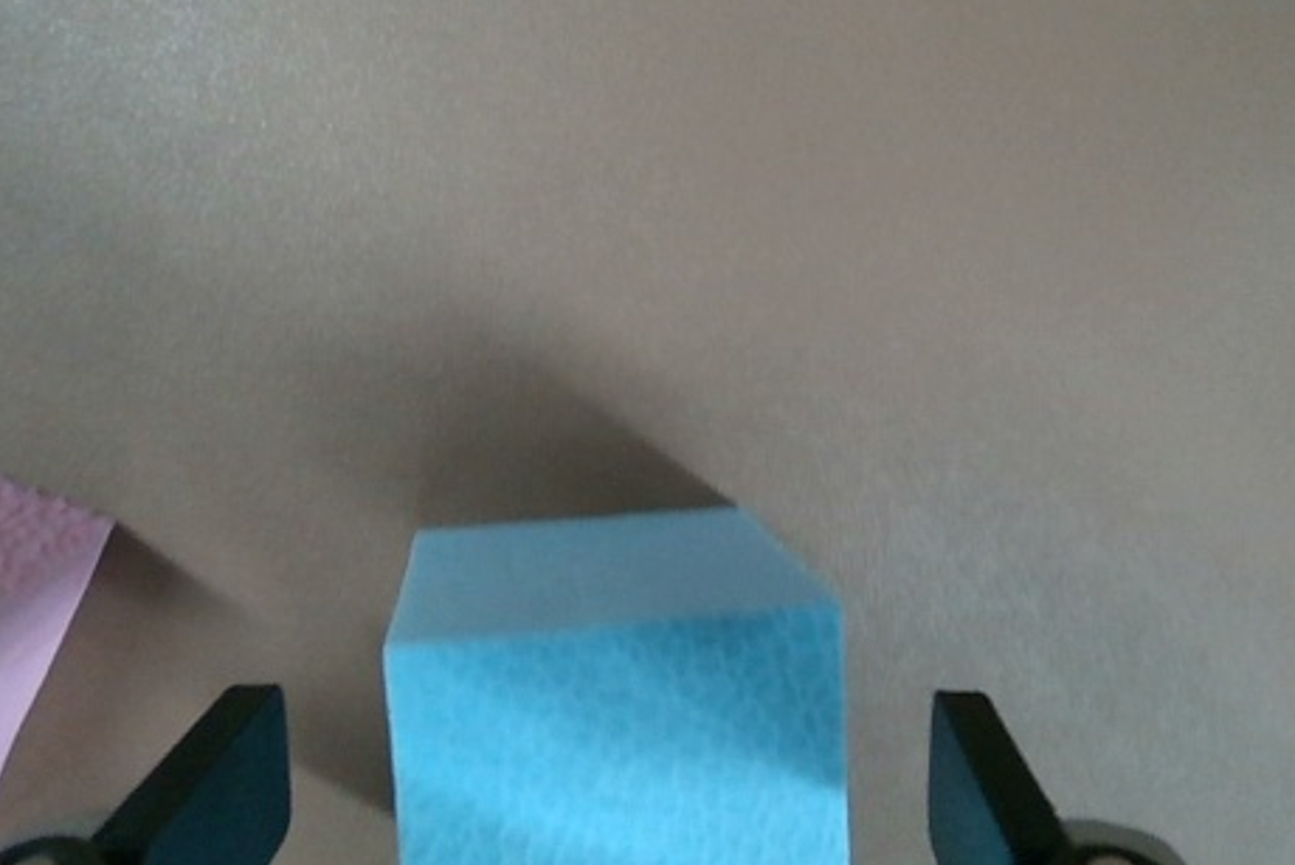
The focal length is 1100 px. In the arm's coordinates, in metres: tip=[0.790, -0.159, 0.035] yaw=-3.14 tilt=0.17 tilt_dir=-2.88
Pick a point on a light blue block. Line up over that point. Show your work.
Light blue block: at (615, 691)
Going straight down, the gripper lands at: (607, 752)
Gap right in the image ≈ -0.001 m
Gap up in the image ≈ 0.017 m
Image right, in the arm's axes = (cos(yaw), sin(yaw)) = (cos(-3.14), sin(-3.14)) = (-1.000, -0.002)
Image up, in the arm's axes = (-sin(yaw), cos(yaw)) = (0.002, -1.000)
Move = gap right × image right + gap up × image up = -0.001 × (-1.000, -0.002) + 0.017 × (0.002, -1.000) = (0.001, -0.017) m
New position = tip + move = (0.790, -0.159) + (0.001, -0.017) = (0.791, -0.176) m
Distance to move = √(0.001² + (-0.017)²) = 0.017 m
Lined up before the move (within 0.02 m)? 0.017 < 0.02, so yes
